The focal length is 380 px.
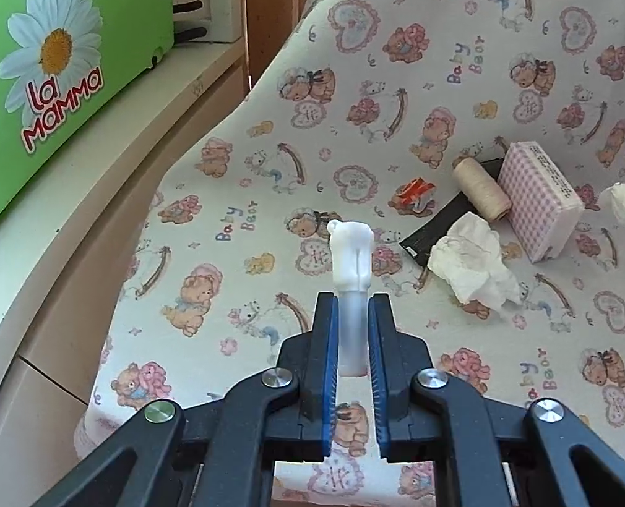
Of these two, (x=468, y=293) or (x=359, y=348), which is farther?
(x=468, y=293)

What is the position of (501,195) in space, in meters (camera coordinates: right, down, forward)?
(0.131, -0.038, 0.239)

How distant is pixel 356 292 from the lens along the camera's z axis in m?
0.133

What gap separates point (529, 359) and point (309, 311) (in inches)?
5.09

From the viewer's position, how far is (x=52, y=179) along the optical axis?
24.5 centimetres

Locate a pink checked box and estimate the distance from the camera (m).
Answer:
[538,199], 0.209 m

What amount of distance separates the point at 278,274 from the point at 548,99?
0.760ft

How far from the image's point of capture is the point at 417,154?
275mm

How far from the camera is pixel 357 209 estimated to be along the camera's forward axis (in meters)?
0.259

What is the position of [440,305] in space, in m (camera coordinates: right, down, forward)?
(0.073, 0.032, 0.211)

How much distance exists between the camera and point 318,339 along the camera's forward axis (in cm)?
9.8

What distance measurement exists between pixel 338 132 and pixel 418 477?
231 millimetres

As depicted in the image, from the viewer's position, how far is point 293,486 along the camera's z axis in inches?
6.07

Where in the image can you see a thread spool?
(482, 180)

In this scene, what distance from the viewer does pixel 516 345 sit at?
192 millimetres

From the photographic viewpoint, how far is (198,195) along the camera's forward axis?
0.876 feet

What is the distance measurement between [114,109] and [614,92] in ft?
1.426

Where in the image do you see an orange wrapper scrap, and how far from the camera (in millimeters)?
(414, 193), 247 millimeters

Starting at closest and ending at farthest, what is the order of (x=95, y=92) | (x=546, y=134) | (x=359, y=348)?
1. (x=359, y=348)
2. (x=546, y=134)
3. (x=95, y=92)

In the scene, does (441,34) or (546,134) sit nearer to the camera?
(441,34)
